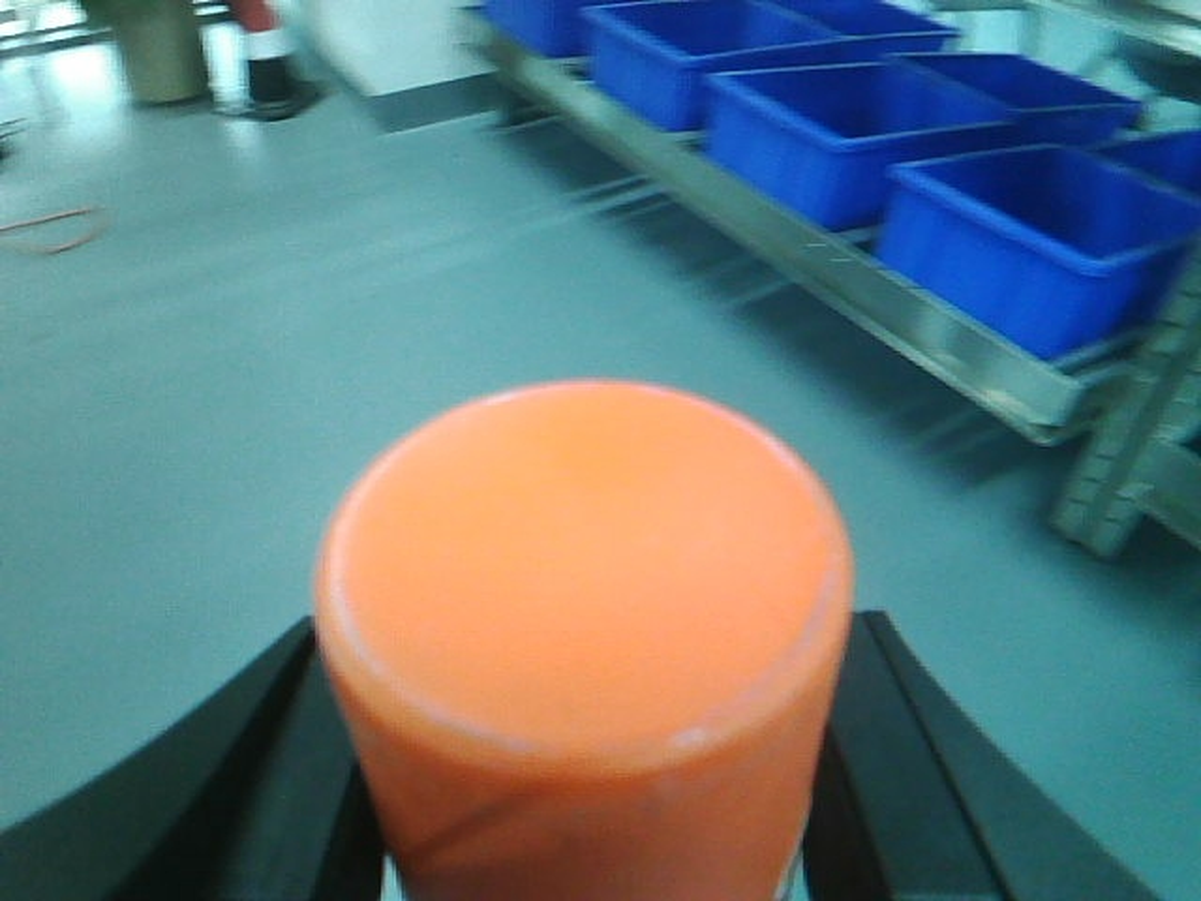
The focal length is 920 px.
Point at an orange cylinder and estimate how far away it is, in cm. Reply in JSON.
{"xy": [586, 580], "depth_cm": 8.7}
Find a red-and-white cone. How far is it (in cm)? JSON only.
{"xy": [276, 94], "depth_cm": 258.4}
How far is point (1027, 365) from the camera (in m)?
1.30
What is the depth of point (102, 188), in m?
2.37
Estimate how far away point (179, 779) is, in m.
0.09
